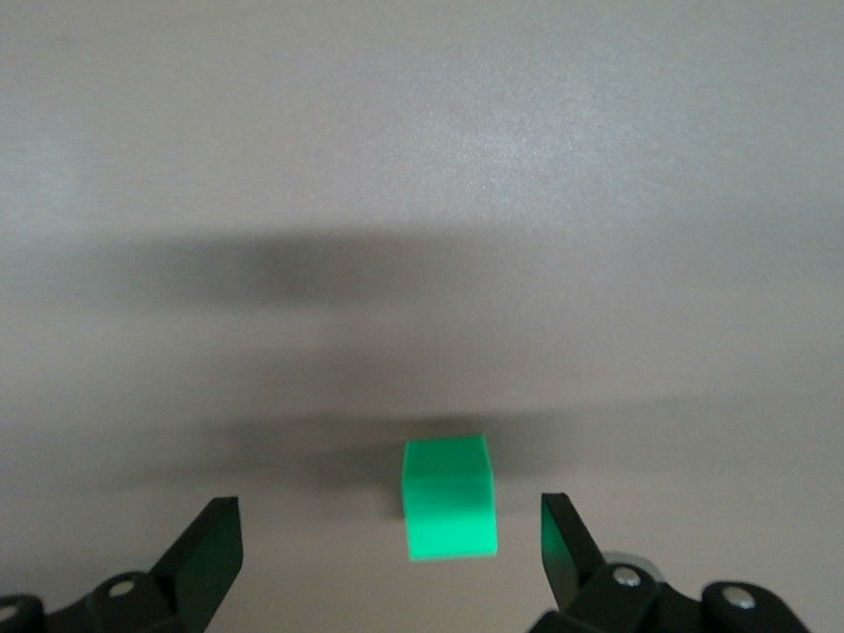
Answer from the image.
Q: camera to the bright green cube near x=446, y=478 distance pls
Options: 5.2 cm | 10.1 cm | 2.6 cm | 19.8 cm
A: 19.8 cm
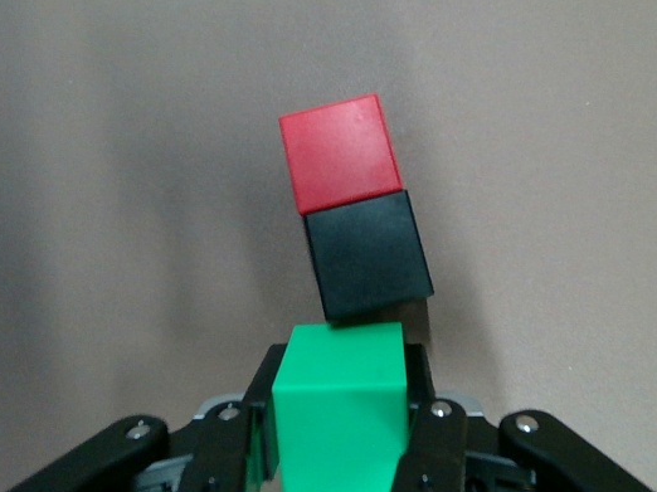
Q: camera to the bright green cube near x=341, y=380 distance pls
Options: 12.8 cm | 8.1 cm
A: 12.8 cm
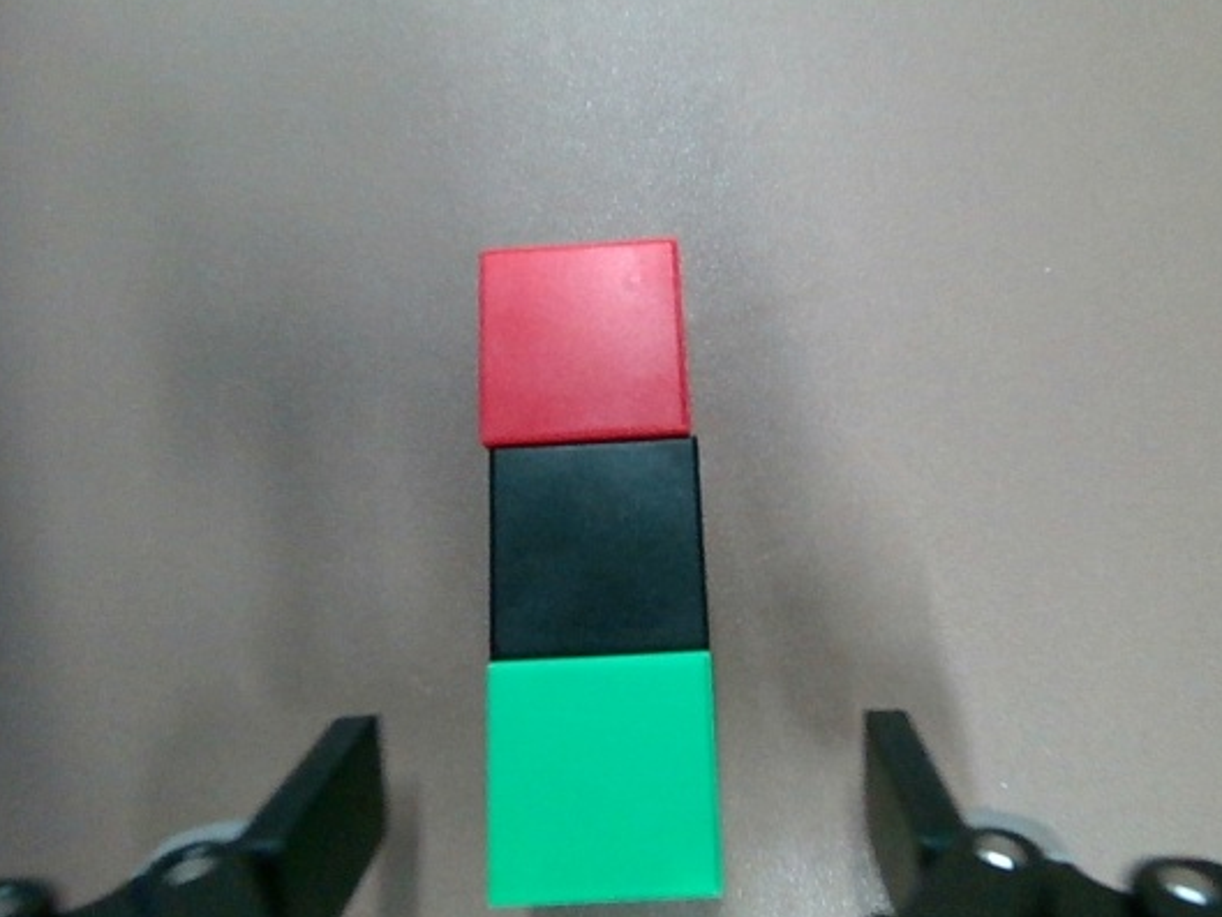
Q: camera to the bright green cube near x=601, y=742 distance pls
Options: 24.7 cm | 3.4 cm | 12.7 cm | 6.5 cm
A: 12.7 cm
